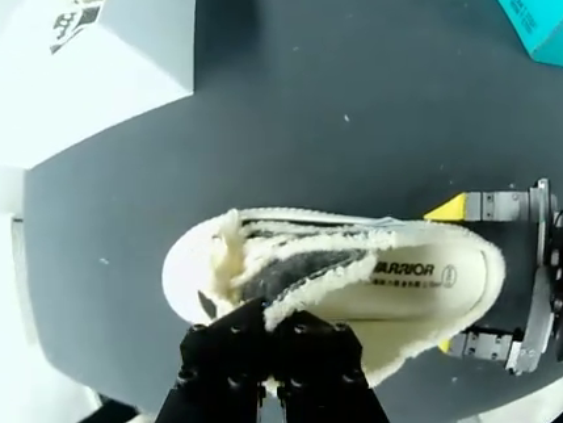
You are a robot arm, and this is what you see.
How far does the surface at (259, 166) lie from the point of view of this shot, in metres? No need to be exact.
0.24 metres
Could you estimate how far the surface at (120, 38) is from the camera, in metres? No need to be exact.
0.14 metres
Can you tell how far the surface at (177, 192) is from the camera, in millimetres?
264 millimetres
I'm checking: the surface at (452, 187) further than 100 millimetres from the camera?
Yes
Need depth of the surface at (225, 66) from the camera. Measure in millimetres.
259 millimetres
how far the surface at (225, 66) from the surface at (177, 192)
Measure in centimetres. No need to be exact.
14 centimetres
